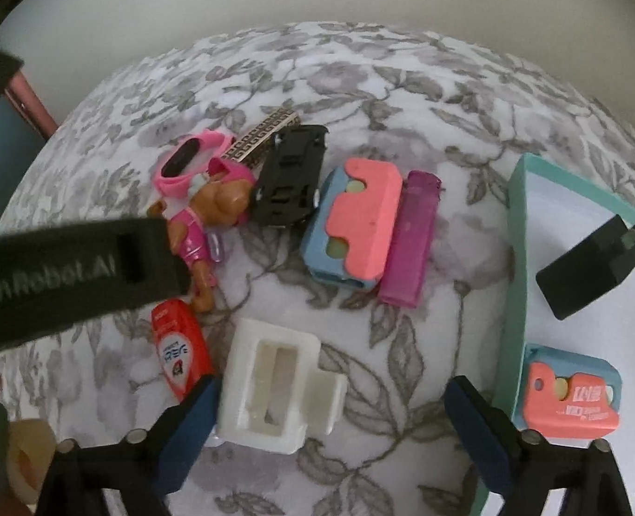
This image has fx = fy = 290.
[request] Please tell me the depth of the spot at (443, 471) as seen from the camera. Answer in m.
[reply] about 0.094 m
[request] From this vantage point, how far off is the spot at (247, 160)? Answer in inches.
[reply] about 7.1 in
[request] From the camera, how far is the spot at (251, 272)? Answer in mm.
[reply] about 154 mm
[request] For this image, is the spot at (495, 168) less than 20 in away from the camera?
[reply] yes
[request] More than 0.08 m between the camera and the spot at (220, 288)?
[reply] yes
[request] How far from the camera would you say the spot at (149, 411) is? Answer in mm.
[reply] about 127 mm
